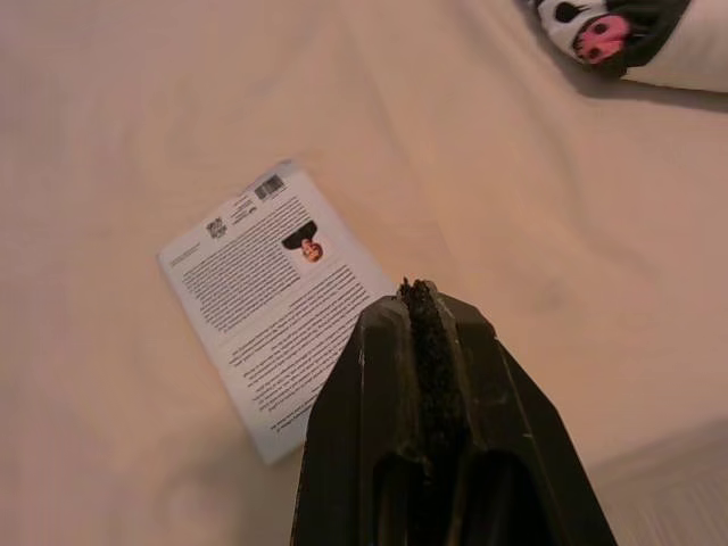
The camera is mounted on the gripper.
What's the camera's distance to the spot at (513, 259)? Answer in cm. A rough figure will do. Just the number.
31
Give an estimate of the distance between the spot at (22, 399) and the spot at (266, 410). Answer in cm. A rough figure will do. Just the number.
17
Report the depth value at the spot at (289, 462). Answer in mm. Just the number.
278
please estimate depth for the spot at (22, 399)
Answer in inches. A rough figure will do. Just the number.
12
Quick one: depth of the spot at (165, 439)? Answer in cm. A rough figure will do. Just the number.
29
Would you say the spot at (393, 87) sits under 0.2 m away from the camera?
Nope.
